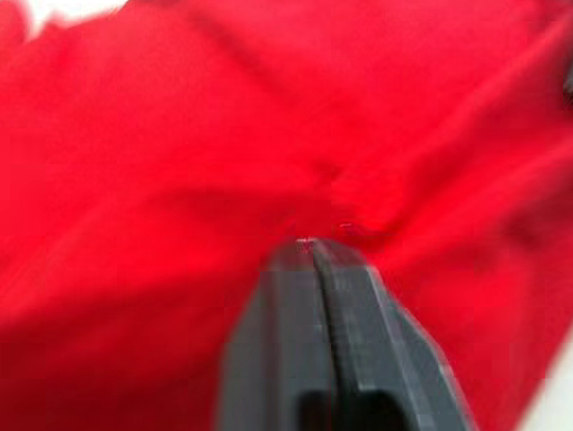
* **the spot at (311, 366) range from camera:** 6 cm
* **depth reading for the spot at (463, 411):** 6 cm
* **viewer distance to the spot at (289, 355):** 6 cm
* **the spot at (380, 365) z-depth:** 6 cm
